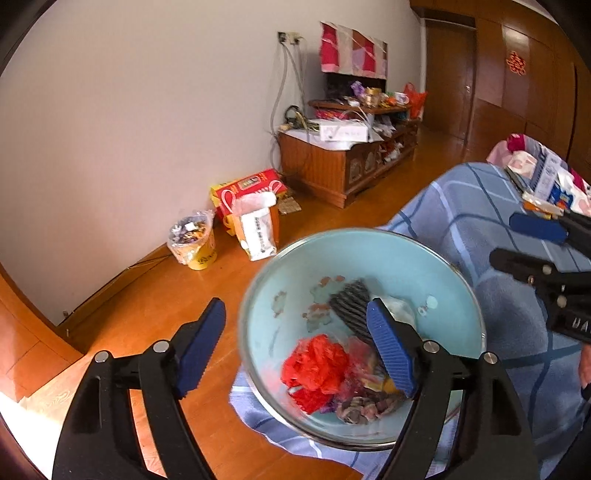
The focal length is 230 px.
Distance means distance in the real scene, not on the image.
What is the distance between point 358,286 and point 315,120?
121.7 centimetres

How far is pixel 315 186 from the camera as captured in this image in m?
1.36

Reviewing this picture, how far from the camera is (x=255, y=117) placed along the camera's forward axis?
1.15m

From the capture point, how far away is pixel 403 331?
8.2cm

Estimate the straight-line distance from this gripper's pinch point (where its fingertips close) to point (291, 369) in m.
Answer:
0.15

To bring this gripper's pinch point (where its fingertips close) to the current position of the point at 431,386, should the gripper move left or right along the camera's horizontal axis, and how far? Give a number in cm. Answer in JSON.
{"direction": "right", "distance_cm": 4.2}

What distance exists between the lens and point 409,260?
23.9 centimetres

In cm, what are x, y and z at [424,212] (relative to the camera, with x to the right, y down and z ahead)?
(25.5, -6.2, 40.0)

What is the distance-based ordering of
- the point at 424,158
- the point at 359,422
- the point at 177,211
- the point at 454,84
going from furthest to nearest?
the point at 454,84
the point at 424,158
the point at 177,211
the point at 359,422

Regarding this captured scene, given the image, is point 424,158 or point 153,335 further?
point 424,158

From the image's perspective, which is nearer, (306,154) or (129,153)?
(129,153)

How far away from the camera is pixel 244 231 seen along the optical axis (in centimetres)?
94.8

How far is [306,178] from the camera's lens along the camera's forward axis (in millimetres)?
1369

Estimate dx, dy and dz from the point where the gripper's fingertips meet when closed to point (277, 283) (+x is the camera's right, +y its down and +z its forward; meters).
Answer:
(-0.019, 0.006, 0.103)

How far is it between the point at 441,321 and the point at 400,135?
1.90 m

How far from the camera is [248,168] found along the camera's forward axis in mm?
1283

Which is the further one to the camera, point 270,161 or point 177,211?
point 270,161

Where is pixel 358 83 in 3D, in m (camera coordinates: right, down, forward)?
(0.444, -1.141, 1.295)

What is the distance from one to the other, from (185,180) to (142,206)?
26.2 centimetres

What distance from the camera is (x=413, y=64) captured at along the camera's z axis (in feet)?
7.55

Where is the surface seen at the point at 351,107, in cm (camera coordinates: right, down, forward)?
(33.7, -82.4, 118.2)

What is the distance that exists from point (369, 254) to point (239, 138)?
1.14 metres

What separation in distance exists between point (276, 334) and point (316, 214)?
1089 millimetres

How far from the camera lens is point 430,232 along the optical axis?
1.132ft

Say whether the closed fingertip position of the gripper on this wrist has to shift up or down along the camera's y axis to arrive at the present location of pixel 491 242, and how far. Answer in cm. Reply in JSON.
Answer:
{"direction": "up", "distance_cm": 3.6}

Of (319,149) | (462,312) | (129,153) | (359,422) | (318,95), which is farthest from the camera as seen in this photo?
(318,95)

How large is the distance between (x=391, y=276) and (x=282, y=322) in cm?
14.6
